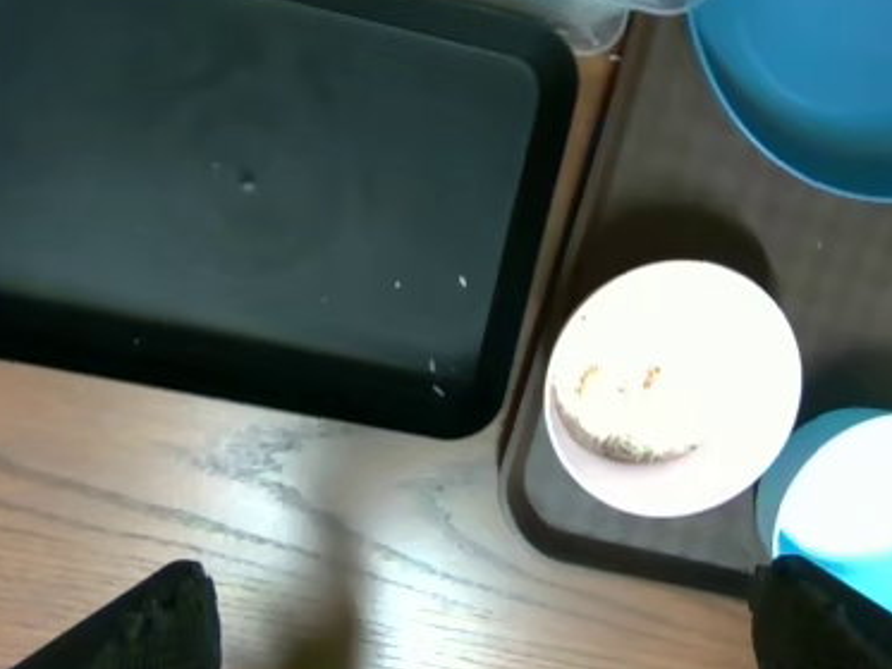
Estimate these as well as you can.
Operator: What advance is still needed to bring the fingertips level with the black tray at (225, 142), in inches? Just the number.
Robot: 11.3
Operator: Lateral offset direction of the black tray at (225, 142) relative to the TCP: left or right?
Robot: left
